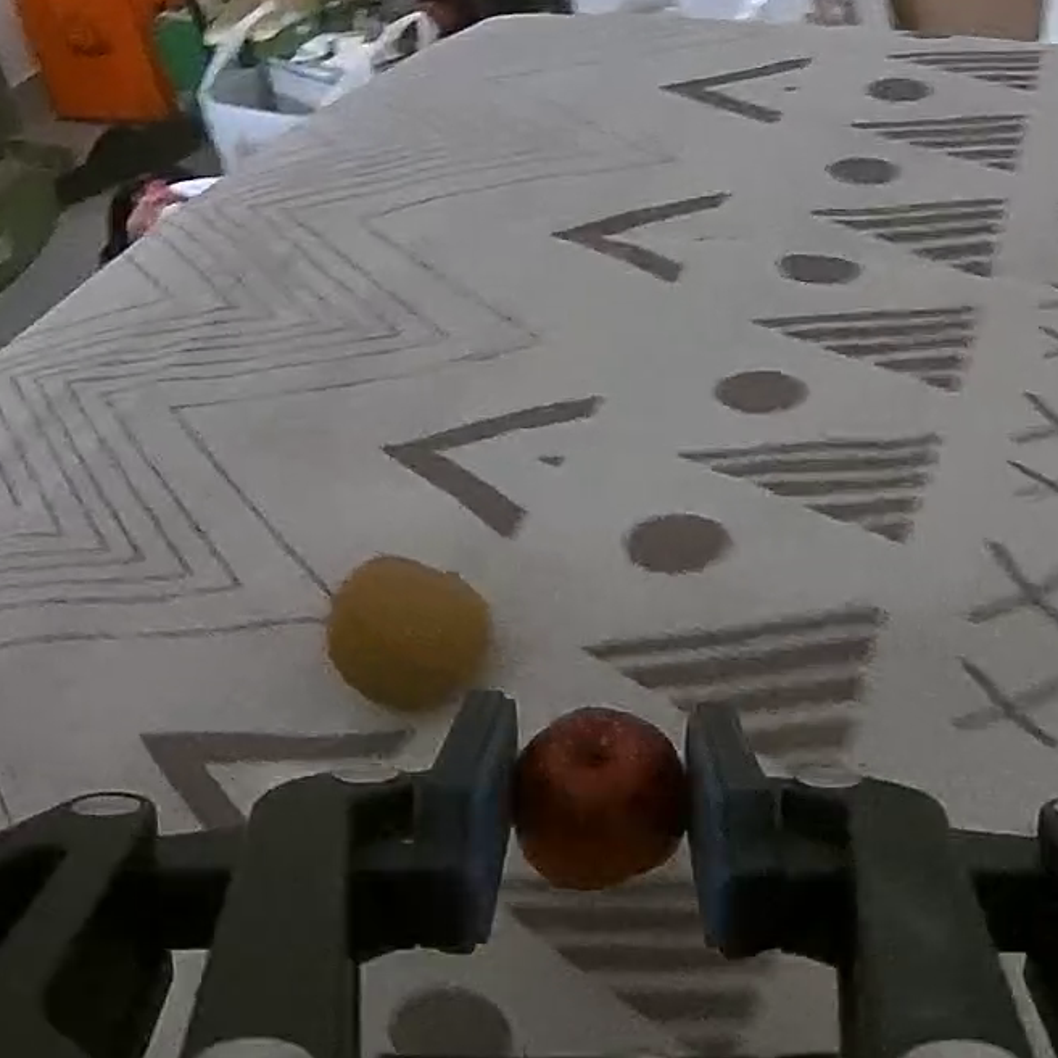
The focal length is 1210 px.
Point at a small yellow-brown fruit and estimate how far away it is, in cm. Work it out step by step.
Pixel: (409, 633)
Edges: (331, 610), (483, 661)
Apparent size = √((483 − 331)² + (661 − 610)²) = 160 px
Real size ≈ 2.8 cm
Depth = focal length × real size / apparent size = 1210 × 2.8 / 160 = 21.2 cm
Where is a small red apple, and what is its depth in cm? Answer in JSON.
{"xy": [596, 785], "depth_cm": 11.8}
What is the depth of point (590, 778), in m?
0.118
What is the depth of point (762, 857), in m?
0.094
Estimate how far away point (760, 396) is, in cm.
25.1
